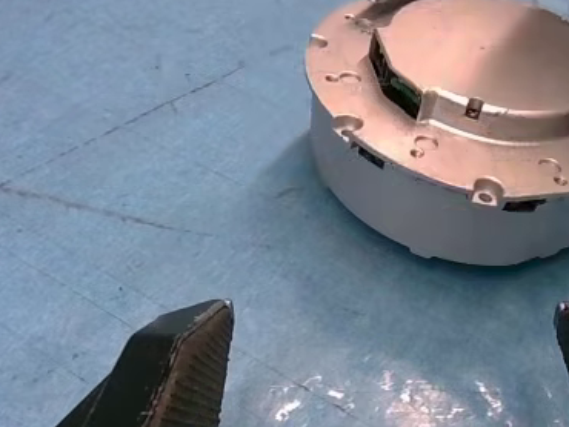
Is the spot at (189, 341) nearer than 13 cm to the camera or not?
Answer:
Yes.
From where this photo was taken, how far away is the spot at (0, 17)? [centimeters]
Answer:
About 22.5 cm from the camera.
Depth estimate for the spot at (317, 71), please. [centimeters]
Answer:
15.7 cm or so.
